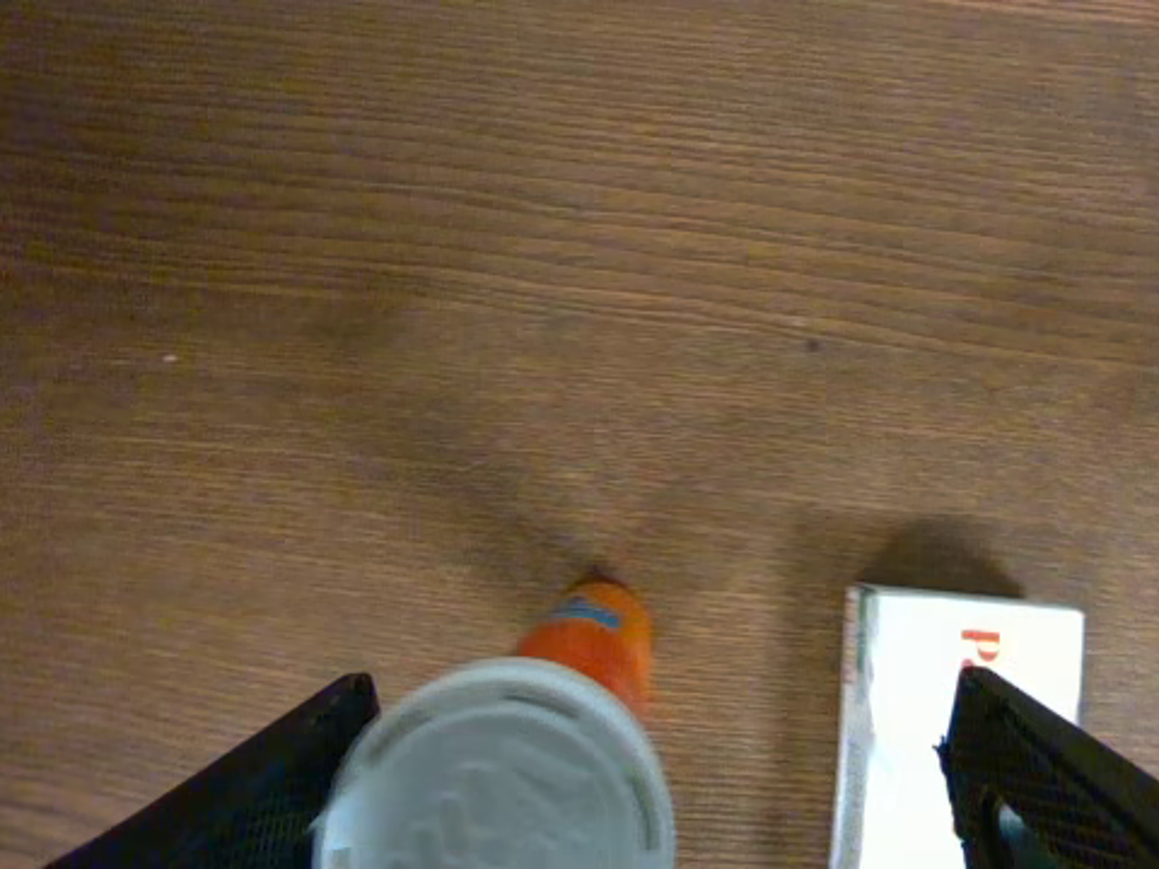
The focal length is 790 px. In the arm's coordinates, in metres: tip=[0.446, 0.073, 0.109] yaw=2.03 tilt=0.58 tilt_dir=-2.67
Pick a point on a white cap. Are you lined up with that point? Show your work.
White cap: at (503, 776)
Going straight down, the gripper lands at: (664, 713)
Gap right in the picture ≈ -0.016 m
Gap up in the picture ≈ -0.002 m
Picture right, in the arm's axes = (cos(yaw), sin(yaw)) = (cos(2.03), sin(2.03)) = (-0.443, 0.896)
Picture up, in the arm's axes = (-sin(yaw), cos(yaw)) = (-0.896, -0.443)
Move = gap right × picture right + gap up × picture up = -0.016 × (-0.443, 0.896) + (-0.002) × (-0.896, -0.443) = (0.009, -0.013) m
New position = tip + move = (0.446, 0.073) + (0.009, -0.013) = (0.455, 0.060) m
Length of the move = √(0.009² + (-0.013)²) = 0.016 m
Lined up (within 0.02 m)? 0.016 < 0.02, so yes
